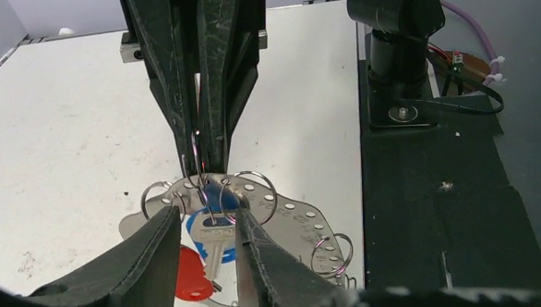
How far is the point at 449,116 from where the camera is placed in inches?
18.14

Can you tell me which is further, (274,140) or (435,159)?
(274,140)

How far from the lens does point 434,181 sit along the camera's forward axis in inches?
15.84

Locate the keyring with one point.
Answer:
(288,213)

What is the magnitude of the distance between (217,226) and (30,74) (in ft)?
2.388

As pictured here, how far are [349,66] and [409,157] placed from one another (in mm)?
184

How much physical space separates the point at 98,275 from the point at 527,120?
1.549ft

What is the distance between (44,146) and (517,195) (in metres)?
0.576

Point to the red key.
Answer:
(193, 277)

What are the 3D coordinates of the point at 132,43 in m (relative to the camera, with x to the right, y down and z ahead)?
(-0.075, -0.059, 0.211)

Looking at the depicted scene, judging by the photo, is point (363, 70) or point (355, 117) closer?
point (355, 117)

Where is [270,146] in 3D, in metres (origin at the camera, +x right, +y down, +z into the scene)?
(-0.001, -0.008, 0.474)

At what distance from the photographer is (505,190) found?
38.4 centimetres

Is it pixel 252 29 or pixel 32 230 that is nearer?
pixel 252 29

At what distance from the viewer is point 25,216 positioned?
1.491 ft

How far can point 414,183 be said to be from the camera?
40.5 centimetres

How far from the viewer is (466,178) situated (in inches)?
15.77

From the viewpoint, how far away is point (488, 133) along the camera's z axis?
17.14 inches

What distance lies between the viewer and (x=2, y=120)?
24.47 inches
